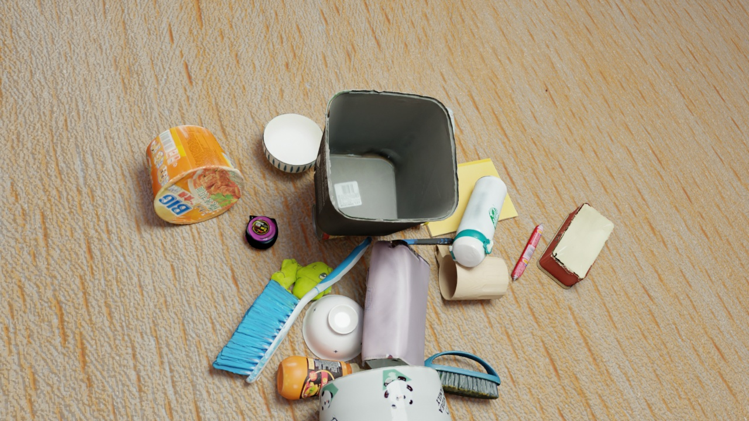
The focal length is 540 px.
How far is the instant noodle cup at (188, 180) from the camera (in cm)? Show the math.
Opposite edges: (193, 125), (193, 223)
Real span ≈ 16.7 cm
Span in the image = 223 - 125 = 98 px
Distance from the camera = focal length * real span / span in the image = 540 * 16.7 / 98 = 92.0 cm
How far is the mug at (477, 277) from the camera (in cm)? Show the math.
Opposite edges: (438, 273), (508, 273)
Real span ≈ 13.2 cm
Span in the image = 508 - 438 = 70 px
Distance from the camera = focal length * real span / span in the image = 540 * 13.2 / 70 = 101.8 cm
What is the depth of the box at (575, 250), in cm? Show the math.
Opposite edges: (599, 212), (553, 280)
Real span ≈ 16.6 cm
Span in the image = sqrt((599 - 553)^2 + (280 - 212)^2) = 82 px
Distance from the camera = focal length * real span / span in the image = 540 * 16.6 / 82 = 109.3 cm
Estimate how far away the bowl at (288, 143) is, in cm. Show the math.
Opposite edges: (262, 141), (321, 141)
Real span ≈ 11.1 cm
Span in the image = 321 - 262 = 59 px
Distance from the camera = focal length * real span / span in the image = 540 * 11.1 / 59 = 101.6 cm
